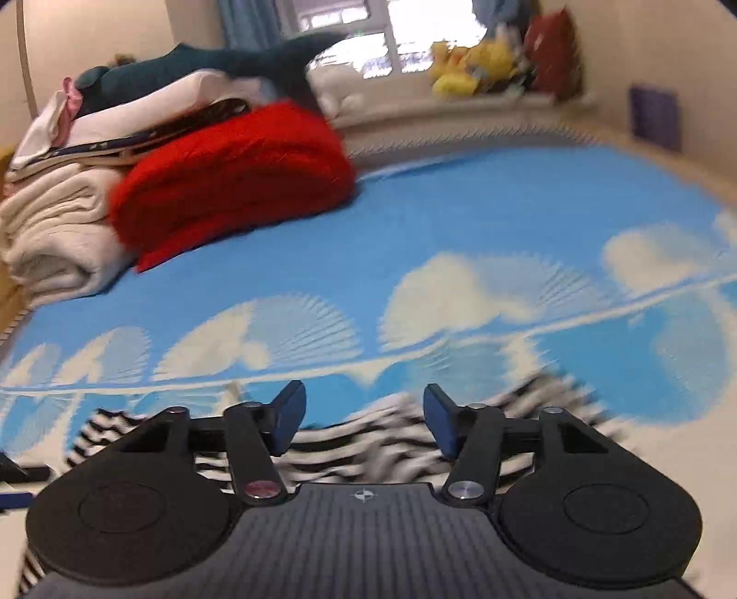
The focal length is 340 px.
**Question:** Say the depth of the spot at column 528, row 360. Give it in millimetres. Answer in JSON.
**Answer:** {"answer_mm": 293}

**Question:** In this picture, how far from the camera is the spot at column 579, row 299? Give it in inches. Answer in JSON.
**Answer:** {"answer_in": 13.2}

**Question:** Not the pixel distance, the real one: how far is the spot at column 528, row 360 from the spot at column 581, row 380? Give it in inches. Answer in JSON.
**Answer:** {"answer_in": 2.2}

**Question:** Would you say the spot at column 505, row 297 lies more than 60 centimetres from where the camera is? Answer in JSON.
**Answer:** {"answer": false}

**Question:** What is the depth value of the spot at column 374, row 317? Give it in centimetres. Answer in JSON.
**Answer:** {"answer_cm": 39.7}

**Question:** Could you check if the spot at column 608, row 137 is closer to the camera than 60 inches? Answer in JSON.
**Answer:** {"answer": true}

